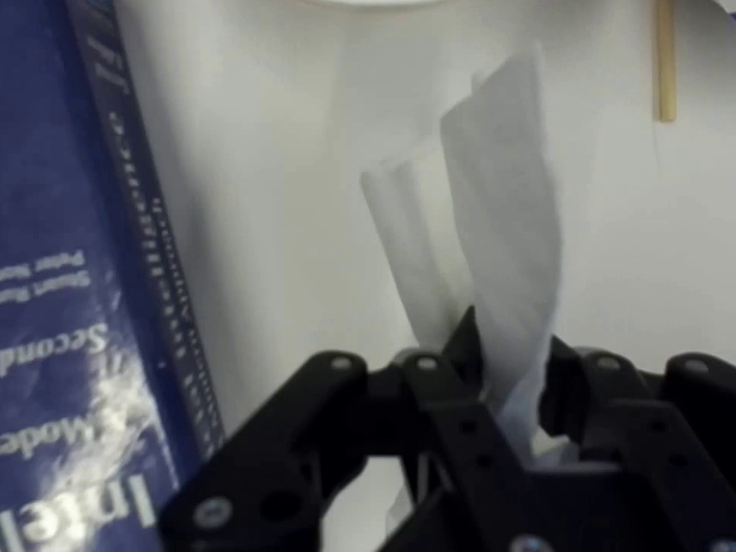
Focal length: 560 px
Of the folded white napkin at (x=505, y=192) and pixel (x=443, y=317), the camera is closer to the folded white napkin at (x=505, y=192).
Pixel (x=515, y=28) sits 20.4 centimetres from the camera.
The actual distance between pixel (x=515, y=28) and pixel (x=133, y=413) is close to 18.2 centimetres.
